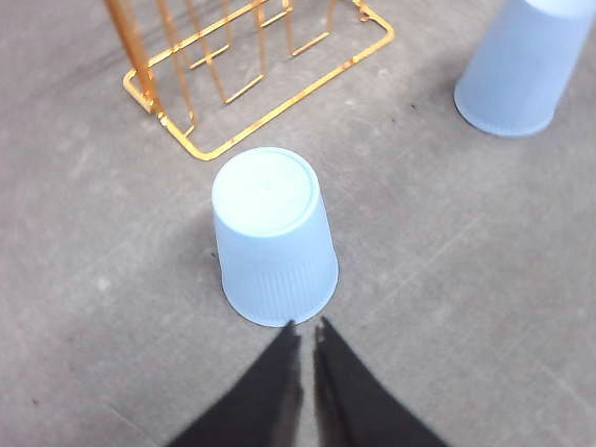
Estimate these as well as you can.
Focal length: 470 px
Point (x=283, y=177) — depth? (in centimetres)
25.2 centimetres
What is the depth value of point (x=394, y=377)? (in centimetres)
30.6 centimetres
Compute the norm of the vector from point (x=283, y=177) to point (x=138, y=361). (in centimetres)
16.6 centimetres
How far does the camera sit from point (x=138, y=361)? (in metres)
0.318 metres
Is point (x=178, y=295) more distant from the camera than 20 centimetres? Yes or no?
Yes
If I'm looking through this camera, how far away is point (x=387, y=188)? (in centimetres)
37.7 centimetres
